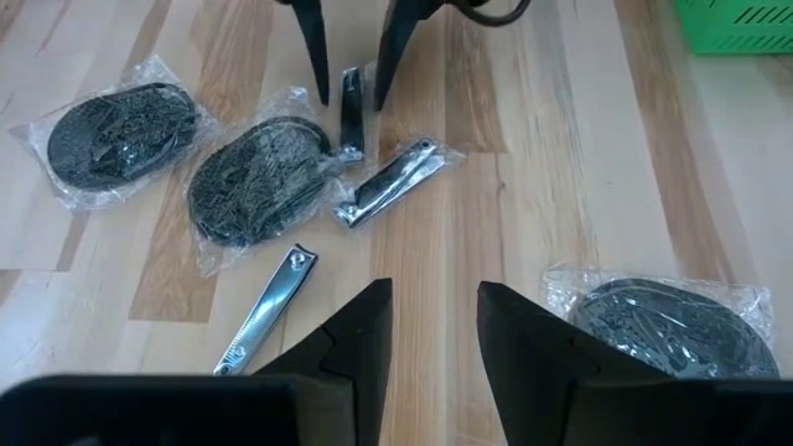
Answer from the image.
> Need the left-right offset of the green basket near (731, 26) wrt the fingertips. Report lengths in centimetres. Digits only. Use signs: + is right.
20.9
> Estimate how much forward motion is left before the fingertips draw even with the green basket. Report lengths in centimetres. Digits only.
19.7
> For the gripper to line up with the green basket, what vertical move in the gripper's frame is needed? Report lengths in centimetres. Digits only. Positive means up.
8.5
